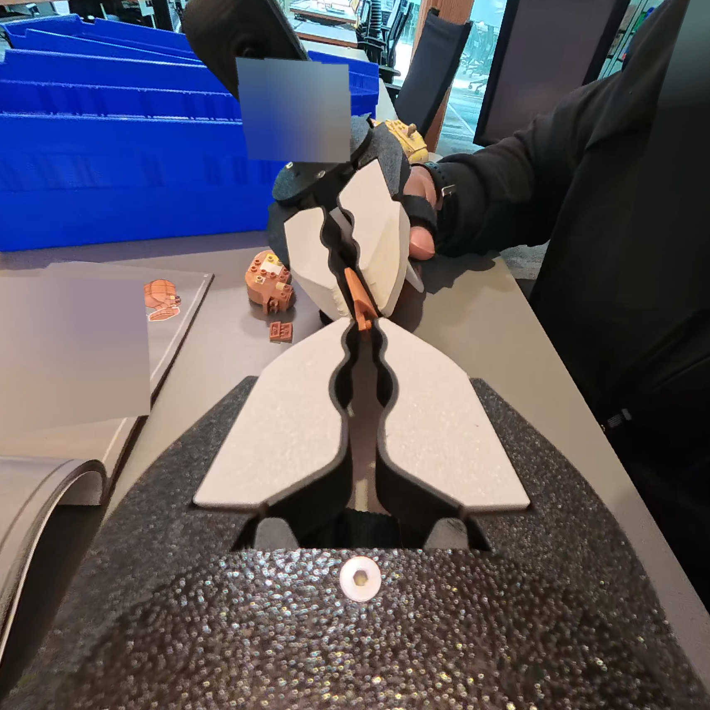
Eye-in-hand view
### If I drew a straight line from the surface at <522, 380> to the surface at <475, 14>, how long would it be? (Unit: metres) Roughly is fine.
Best guess: 4.52 m.

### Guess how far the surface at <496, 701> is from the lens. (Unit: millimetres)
Its depth is about 39 mm.

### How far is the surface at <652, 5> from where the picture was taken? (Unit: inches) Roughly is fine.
Maybe 119 in.

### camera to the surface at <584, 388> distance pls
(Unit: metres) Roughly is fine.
Close to 0.27 m.

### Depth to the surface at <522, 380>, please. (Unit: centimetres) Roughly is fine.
Maybe 26 cm.

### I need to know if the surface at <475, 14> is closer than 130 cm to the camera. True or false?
False.

